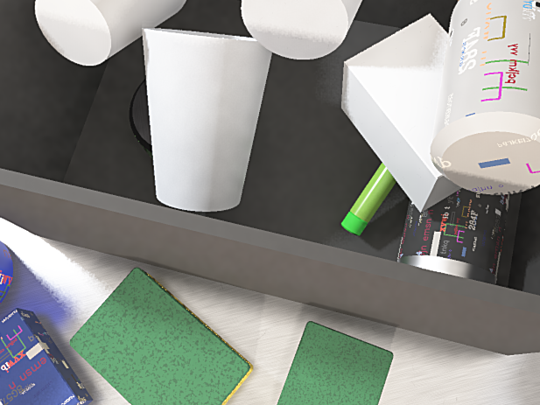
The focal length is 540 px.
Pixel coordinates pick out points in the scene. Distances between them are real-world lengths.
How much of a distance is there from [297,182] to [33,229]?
0.683 ft

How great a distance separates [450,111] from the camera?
0.842ft

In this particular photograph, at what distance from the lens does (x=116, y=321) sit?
0.386 meters

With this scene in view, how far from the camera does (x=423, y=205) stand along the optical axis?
0.343m

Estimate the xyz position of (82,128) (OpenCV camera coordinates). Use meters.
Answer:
(-0.162, -0.064, 0.466)

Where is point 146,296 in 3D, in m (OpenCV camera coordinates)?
(-0.090, 0.069, 0.390)

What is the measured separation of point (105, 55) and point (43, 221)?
0.116 metres

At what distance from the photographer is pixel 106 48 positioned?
334mm

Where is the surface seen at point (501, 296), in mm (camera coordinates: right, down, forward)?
(102, 41, 238)

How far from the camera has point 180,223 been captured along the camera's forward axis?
25.8cm

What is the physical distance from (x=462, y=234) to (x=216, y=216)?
18.8cm

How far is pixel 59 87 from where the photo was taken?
16.53 inches

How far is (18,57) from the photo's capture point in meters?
0.365

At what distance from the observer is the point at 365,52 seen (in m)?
0.338

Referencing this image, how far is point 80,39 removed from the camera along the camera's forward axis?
0.336 meters
